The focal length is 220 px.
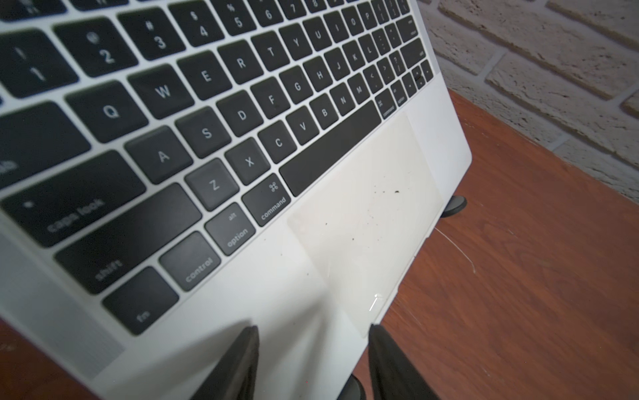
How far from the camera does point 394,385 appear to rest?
66 mm

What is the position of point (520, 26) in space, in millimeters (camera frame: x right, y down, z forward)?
(282, -230, 308)

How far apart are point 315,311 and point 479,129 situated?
32.6 centimetres

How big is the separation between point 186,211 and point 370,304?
112mm

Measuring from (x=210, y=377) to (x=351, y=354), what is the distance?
86 mm

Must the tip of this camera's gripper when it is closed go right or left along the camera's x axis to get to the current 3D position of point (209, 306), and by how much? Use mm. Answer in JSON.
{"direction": "left", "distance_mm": 42}

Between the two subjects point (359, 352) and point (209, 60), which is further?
point (359, 352)

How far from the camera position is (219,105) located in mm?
94

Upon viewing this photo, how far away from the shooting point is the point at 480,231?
216 millimetres

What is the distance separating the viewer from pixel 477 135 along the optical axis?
0.967 feet

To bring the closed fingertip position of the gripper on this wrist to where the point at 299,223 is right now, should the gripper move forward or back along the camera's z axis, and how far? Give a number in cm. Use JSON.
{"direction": "forward", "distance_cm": 1.9}

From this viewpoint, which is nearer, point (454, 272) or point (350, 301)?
point (350, 301)

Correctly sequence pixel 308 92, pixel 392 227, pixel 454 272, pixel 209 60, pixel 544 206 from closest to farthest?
pixel 209 60 < pixel 308 92 < pixel 392 227 < pixel 454 272 < pixel 544 206

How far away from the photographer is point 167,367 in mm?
80

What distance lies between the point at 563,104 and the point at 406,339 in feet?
1.33

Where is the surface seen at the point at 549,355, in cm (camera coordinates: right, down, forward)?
(17.7, 10.6, 16.9)

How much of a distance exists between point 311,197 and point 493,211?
21.9cm

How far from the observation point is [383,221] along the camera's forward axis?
0.495ft

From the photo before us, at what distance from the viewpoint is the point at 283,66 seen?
113 mm

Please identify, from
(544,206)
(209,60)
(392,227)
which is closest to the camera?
(209,60)

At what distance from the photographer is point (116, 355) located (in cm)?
7.3

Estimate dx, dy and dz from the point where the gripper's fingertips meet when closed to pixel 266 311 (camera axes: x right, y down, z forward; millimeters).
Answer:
(-22, -6, 6)

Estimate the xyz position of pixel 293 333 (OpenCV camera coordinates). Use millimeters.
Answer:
(-10, 58, 108)

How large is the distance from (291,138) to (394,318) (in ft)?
0.44

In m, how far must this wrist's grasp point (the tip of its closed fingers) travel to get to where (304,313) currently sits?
0.02

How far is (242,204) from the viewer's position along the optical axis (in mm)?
98

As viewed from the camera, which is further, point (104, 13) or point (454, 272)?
point (454, 272)
